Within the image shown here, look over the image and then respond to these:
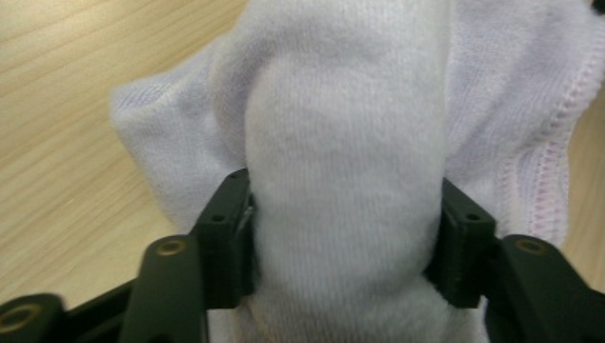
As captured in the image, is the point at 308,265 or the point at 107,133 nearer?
the point at 308,265

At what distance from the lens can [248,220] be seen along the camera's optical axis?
0.265ft

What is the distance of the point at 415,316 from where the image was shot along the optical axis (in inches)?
3.10

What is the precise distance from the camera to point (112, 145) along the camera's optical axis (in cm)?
13.8

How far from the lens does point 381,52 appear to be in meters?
0.070

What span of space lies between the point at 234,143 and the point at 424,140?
0.061 meters

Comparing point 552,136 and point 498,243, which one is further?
point 552,136

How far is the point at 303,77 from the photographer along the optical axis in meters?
0.074

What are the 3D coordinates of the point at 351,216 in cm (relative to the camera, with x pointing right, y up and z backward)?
(1.1, -1.0, -7.3)

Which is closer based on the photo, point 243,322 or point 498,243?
point 498,243

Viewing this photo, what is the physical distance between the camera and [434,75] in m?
0.073

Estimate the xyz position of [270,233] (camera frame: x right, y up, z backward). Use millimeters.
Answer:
(-8, -16, -80)

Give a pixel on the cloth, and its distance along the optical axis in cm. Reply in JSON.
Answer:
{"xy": [343, 143], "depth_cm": 7.1}

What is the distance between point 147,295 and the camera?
5.2 cm

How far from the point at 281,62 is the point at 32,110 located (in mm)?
128

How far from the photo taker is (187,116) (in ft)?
0.372

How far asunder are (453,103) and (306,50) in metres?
0.079
